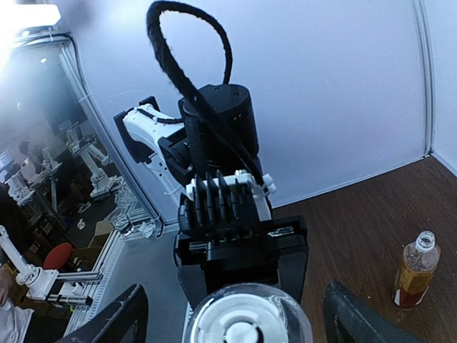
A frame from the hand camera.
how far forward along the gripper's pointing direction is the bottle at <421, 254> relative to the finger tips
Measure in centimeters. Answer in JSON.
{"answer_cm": 13.7}
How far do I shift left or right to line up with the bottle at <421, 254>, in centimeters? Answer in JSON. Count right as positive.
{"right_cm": 28.4}
